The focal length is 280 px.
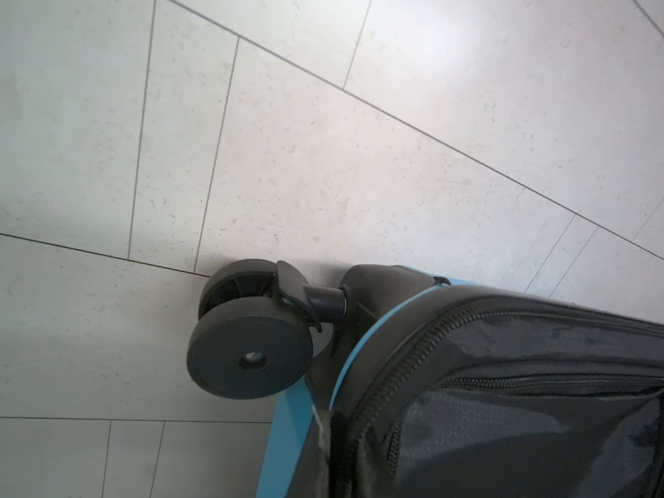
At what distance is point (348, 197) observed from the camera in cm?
20.0

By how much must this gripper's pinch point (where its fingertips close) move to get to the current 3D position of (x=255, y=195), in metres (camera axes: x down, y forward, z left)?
(-0.088, 0.092, 0.050)

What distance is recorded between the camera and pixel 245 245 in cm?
19.2

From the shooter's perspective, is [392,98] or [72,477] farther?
[72,477]

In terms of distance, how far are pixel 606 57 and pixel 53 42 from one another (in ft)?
1.12

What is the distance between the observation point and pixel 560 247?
0.886 ft

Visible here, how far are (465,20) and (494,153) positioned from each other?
0.09 metres

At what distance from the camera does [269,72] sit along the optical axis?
0.16 m

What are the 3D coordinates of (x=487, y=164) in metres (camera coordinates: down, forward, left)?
(-0.061, 0.219, -0.122)

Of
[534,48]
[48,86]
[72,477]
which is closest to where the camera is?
[48,86]

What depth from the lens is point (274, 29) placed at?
0.516ft

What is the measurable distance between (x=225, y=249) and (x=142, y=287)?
0.06 metres

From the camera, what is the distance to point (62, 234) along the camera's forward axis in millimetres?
164

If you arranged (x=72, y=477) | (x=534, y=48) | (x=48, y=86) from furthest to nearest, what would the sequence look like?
(x=72, y=477) → (x=534, y=48) → (x=48, y=86)

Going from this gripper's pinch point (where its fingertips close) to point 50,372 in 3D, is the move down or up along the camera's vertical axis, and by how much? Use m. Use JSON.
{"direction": "down", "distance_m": 0.023}

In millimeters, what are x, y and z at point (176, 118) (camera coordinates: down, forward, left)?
(-68, 160, 86)

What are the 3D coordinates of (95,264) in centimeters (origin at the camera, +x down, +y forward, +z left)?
(0.9, 17.3, 14.5)

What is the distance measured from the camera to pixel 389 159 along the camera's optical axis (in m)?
0.20

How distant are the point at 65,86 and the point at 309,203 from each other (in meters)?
0.13

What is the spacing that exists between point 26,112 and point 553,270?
0.41 m

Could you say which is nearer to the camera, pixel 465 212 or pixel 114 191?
pixel 114 191

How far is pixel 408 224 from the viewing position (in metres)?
0.22

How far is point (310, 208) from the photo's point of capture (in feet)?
0.64

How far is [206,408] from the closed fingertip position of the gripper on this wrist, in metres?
0.19

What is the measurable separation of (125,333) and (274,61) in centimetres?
19.0

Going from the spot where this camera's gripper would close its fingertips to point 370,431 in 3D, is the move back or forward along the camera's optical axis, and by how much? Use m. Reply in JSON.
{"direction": "back", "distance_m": 0.026}
